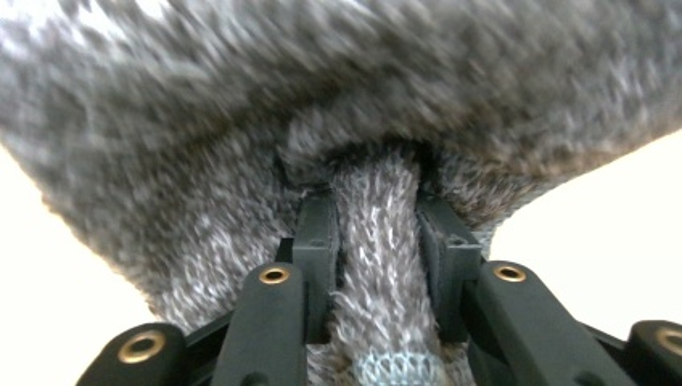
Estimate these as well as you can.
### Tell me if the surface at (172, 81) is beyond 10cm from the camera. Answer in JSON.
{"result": false}

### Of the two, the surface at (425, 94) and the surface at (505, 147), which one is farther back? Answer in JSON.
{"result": "surface at (505, 147)"}

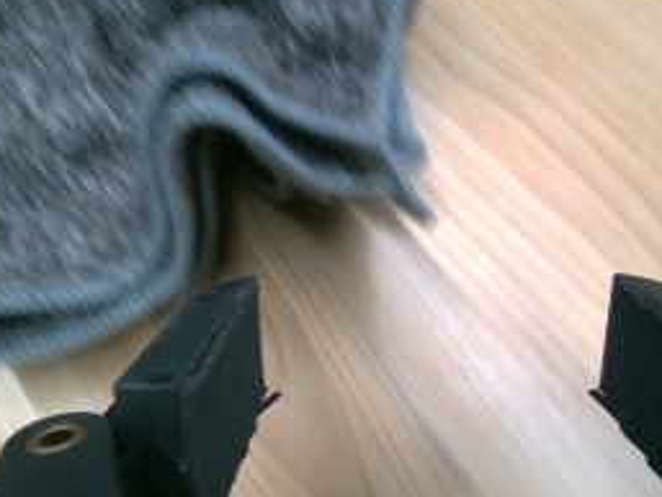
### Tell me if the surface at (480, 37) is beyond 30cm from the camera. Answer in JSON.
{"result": false}

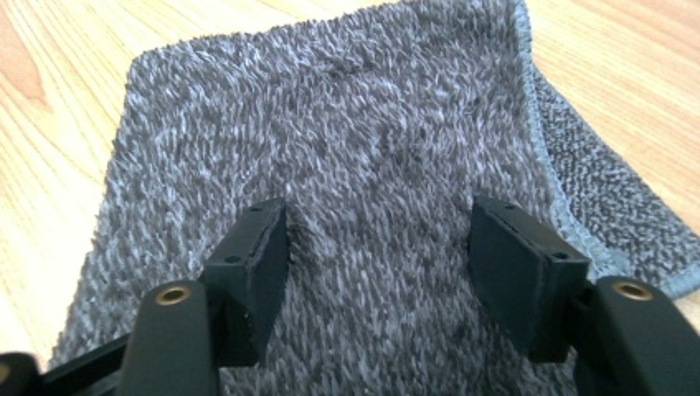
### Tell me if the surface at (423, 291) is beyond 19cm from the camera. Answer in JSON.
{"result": false}

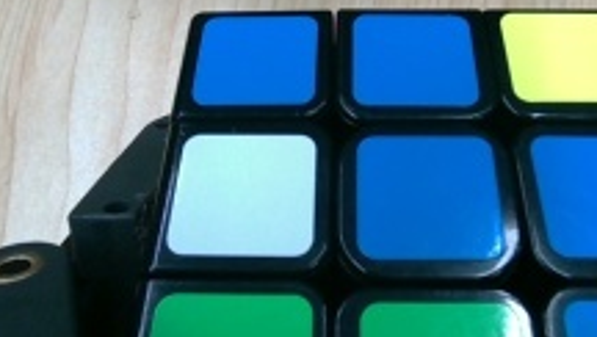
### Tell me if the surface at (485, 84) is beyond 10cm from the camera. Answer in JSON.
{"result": false}

